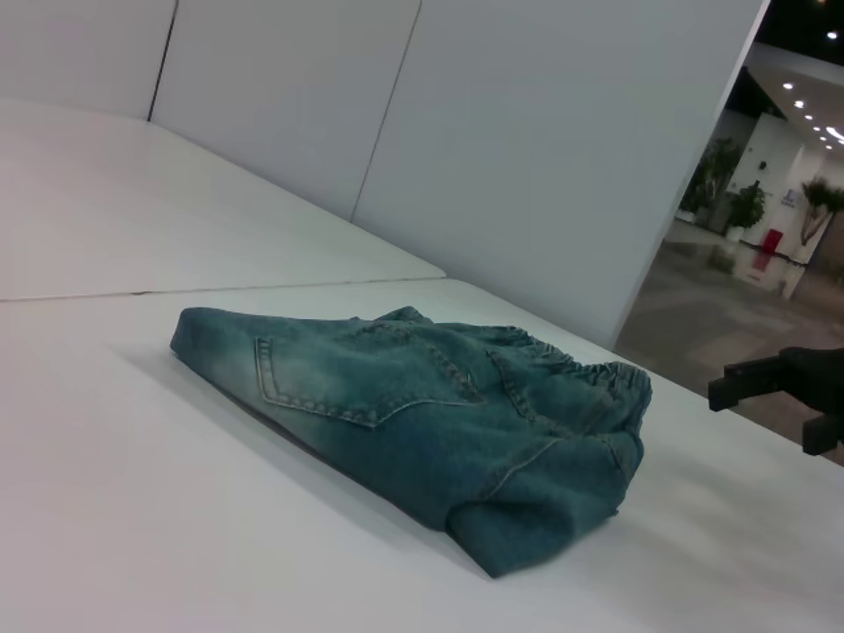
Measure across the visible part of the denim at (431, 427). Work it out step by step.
Physical span ≈ 29.1 cm
Edges: (173, 340), (625, 492)
Apparent span = √((625 − 173)² + (492 − 340)²) = 477 px
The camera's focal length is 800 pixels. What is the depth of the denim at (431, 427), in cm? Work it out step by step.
Depth = focal length × physical span ÷ apparent span = 800 × 29.1 ÷ 477 = 48.8 cm
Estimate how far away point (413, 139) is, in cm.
104.1
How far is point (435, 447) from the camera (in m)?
0.420
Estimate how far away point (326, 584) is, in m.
0.344
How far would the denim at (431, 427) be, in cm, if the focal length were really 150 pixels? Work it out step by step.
Depth = focal length × physical span ÷ apparent span = 150 × 29.1 ÷ 477 = 9.2 cm
